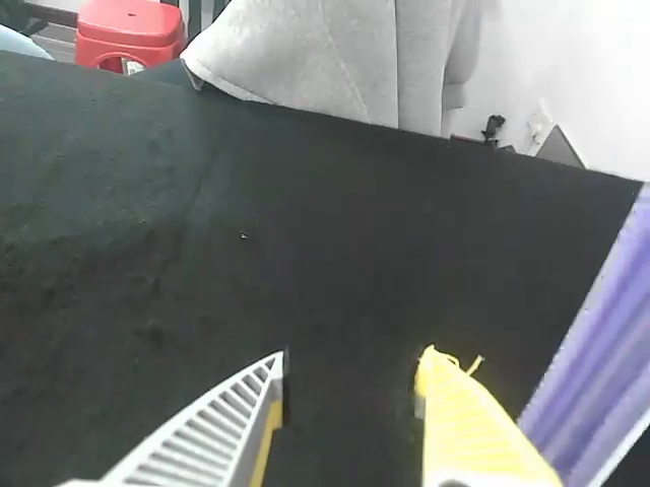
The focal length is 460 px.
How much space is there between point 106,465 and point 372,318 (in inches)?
6.98

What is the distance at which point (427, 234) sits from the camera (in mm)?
381

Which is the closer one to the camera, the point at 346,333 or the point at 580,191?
the point at 346,333

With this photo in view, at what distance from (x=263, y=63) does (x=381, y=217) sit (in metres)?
0.219

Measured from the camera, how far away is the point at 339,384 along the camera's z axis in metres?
0.280

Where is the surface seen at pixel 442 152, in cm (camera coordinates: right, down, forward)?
(13.2, -8.8, 47.6)

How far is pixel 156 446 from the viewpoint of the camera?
85 mm

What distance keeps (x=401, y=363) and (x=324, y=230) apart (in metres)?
0.122

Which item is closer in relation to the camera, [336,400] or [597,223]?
[336,400]

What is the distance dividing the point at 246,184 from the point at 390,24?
22.7cm

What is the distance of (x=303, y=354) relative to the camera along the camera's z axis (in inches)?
11.50

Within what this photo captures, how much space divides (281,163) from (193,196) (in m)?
0.089

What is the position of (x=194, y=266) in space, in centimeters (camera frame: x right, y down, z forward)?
(-8.5, 2.0, 32.7)

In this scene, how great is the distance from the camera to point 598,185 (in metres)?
0.473

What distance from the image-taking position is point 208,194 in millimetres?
378

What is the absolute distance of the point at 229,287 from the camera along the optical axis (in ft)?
1.050

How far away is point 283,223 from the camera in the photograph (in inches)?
14.40

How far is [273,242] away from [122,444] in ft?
0.545

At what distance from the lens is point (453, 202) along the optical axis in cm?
41.8

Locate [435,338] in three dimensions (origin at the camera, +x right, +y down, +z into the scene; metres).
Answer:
(0.081, 0.067, 0.312)
